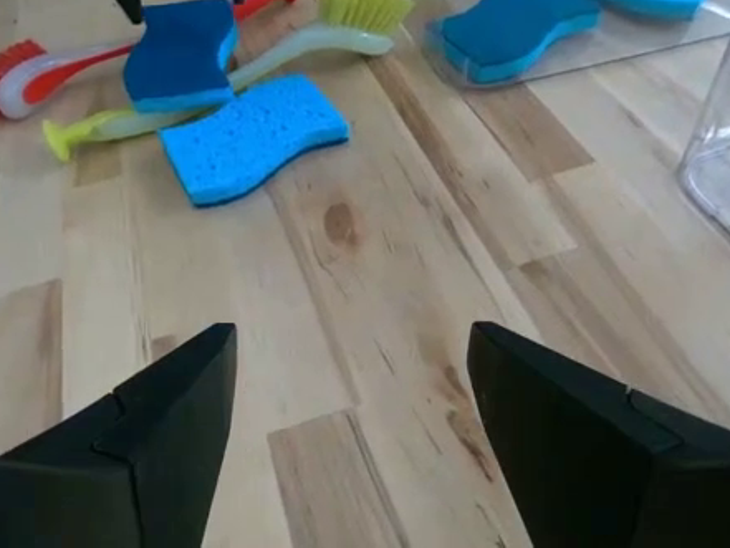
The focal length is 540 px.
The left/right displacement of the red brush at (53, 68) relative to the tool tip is 19.5cm to the left.
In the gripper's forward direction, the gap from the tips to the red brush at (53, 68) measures 30.8cm.
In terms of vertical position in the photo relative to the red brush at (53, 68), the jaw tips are further down.
